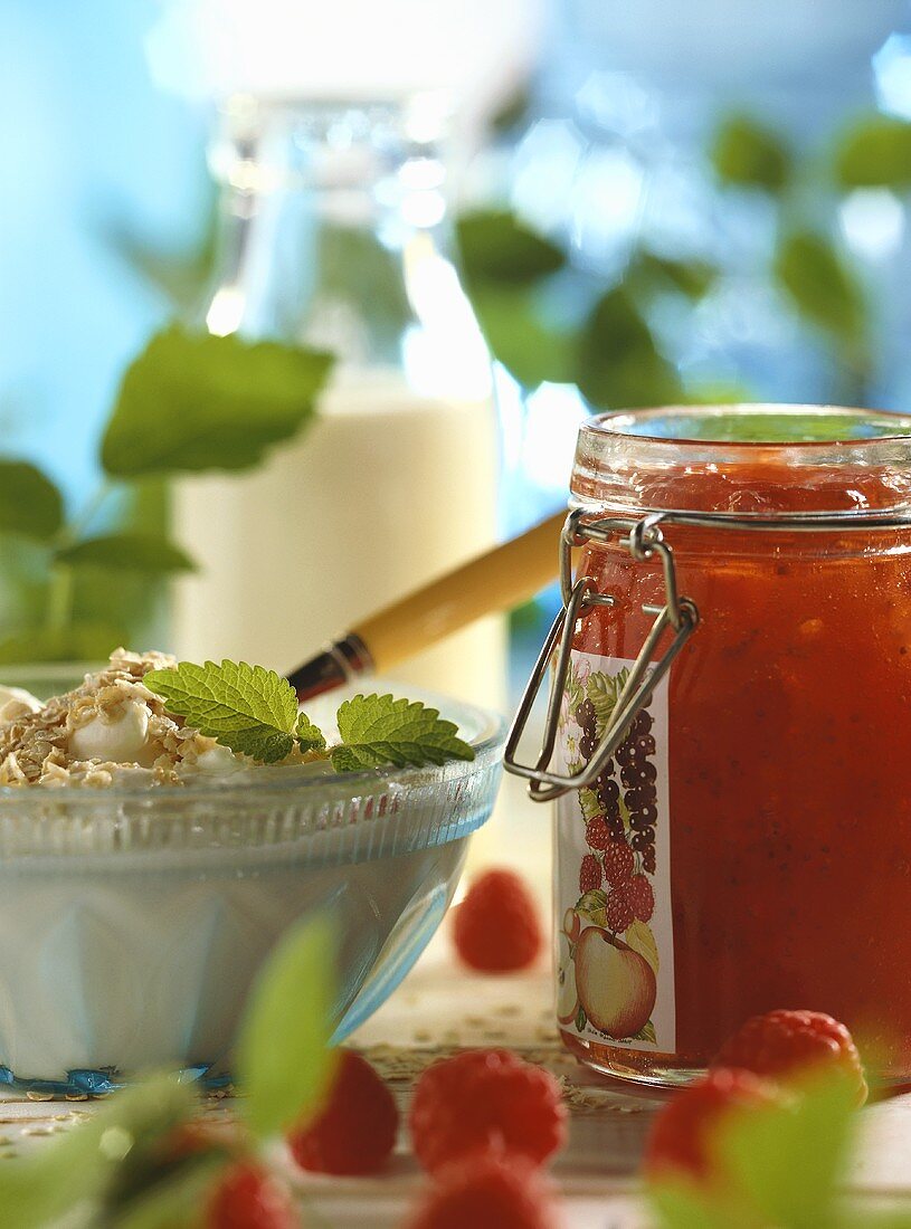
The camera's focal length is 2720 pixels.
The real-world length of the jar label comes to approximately 63 mm.
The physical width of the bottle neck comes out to 52 mm.
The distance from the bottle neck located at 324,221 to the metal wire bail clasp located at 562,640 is 195 mm.
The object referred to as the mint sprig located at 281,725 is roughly 54 mm long.
